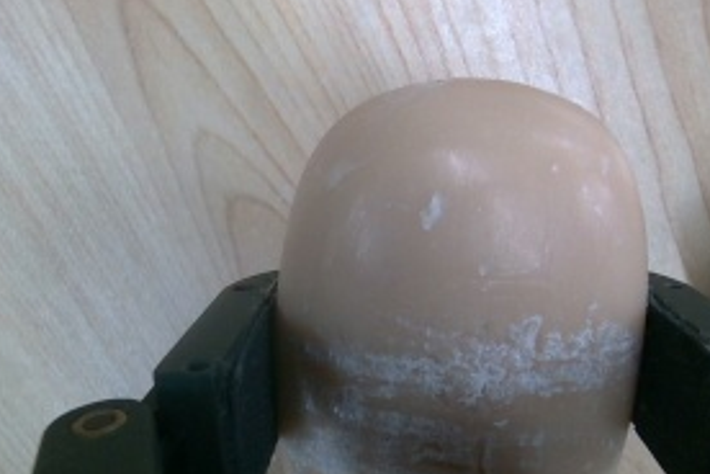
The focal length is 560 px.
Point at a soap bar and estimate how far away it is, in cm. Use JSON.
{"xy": [456, 331], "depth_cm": 7.0}
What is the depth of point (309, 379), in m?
0.078
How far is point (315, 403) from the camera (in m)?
0.079
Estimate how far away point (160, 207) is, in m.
0.124
